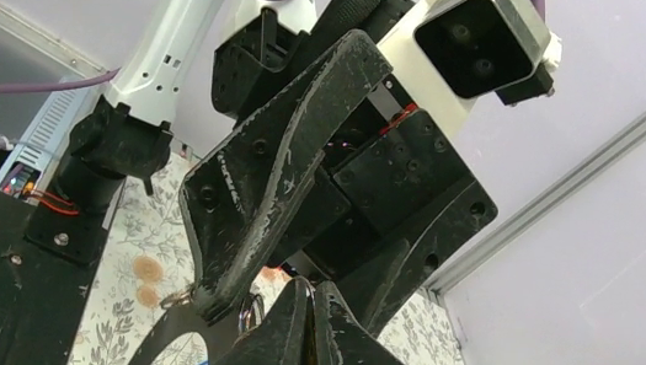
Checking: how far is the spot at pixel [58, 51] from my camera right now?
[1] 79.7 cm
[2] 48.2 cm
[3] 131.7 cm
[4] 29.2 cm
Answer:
1
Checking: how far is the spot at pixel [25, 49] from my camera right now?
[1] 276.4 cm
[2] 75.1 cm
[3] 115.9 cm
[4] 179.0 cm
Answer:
2
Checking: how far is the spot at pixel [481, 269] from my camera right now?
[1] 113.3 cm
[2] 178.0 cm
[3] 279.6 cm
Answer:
1
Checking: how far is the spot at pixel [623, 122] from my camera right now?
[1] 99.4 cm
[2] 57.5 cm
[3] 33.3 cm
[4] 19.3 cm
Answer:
1
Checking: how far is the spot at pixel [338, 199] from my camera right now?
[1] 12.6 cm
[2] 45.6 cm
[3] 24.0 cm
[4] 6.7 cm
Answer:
3
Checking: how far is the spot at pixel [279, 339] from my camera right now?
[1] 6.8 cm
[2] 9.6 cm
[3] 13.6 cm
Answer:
2
